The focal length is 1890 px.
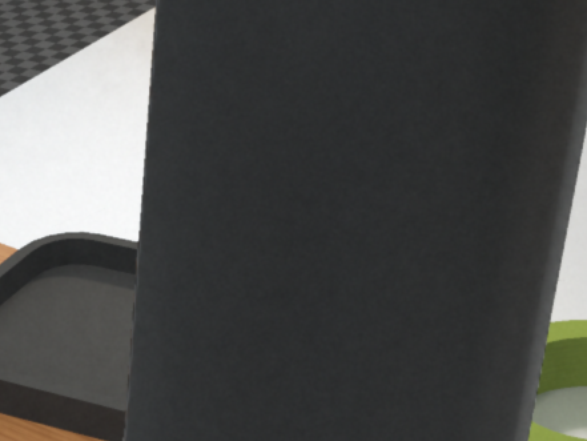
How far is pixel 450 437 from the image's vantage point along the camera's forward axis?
280 millimetres

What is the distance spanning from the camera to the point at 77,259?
896mm

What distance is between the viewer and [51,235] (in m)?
0.894

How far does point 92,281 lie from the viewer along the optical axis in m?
0.882

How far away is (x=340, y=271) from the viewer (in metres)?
0.263

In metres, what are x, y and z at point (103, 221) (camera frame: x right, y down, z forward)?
(-0.095, 0.001, 0.943)

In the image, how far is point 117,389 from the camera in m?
0.798

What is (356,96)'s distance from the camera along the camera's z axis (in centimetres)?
25.1

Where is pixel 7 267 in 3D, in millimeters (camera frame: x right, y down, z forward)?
(-132, 21, 867)

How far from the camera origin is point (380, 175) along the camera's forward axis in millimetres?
256

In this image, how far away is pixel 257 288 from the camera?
26.8 centimetres

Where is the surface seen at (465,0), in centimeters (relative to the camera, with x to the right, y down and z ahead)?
(2.2, -2.9, 24.5)
